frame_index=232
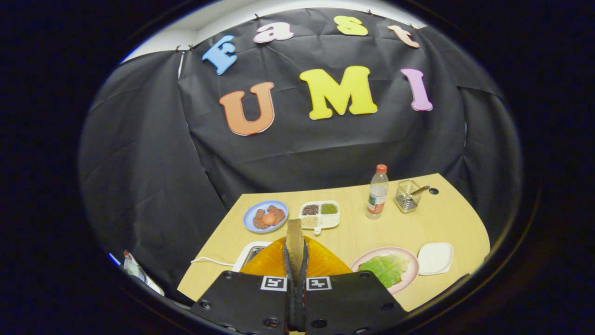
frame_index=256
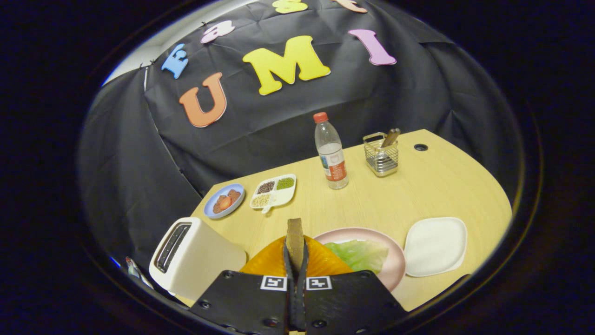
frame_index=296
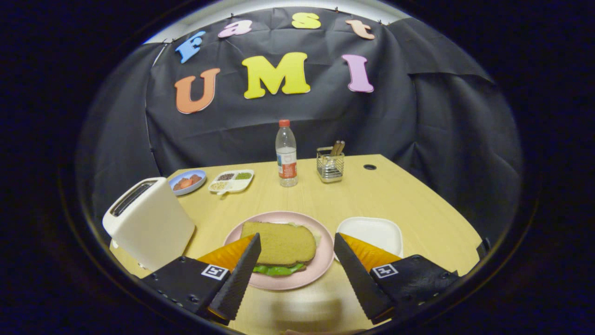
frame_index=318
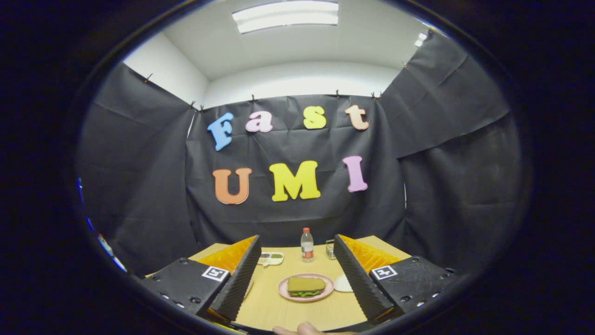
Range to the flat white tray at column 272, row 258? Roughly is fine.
67 centimeters.
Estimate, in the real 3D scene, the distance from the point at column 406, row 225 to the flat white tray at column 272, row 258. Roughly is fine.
106 centimeters.
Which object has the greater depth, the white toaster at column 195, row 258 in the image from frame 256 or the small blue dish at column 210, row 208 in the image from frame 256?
The small blue dish.
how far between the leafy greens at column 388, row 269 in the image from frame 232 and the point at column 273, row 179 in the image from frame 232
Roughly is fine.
76 centimeters.
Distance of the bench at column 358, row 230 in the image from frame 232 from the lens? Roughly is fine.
46 centimeters.
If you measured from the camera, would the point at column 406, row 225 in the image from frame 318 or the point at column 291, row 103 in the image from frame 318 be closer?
The point at column 406, row 225 in the image from frame 318.
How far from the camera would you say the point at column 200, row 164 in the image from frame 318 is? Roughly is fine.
100 centimeters.
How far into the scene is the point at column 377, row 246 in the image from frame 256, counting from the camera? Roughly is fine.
21 centimeters.
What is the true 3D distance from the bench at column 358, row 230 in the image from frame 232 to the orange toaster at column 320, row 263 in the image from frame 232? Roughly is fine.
45 centimeters.
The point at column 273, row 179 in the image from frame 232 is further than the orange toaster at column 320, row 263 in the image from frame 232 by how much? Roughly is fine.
77 centimeters.
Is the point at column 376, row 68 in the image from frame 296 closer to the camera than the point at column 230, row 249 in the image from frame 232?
Nope.
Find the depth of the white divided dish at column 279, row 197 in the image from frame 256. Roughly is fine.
45 centimeters.
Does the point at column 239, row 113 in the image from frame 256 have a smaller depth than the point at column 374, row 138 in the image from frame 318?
Yep.
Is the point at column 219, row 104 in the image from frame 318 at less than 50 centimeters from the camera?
Nope.
